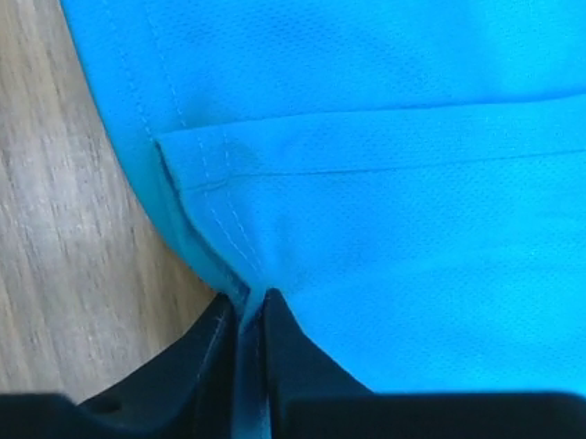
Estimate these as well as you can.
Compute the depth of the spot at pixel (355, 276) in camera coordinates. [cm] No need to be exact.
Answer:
15 centimeters
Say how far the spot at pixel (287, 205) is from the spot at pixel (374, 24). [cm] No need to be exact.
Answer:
5 centimeters
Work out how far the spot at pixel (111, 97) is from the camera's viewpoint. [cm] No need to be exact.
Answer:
13 centimeters
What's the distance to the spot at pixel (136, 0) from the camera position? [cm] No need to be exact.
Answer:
12 centimeters
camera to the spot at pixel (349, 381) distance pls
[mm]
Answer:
86 millimeters
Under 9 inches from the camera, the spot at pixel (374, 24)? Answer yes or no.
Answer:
yes
